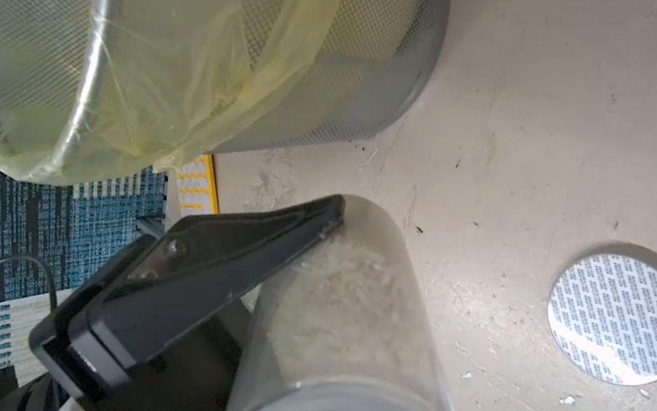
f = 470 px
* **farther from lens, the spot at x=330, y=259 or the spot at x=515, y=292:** the spot at x=515, y=292
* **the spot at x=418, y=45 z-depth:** 38 centimetres
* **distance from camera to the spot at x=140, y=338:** 15 centimetres
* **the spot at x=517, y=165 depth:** 36 centimetres
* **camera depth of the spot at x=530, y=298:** 36 centimetres
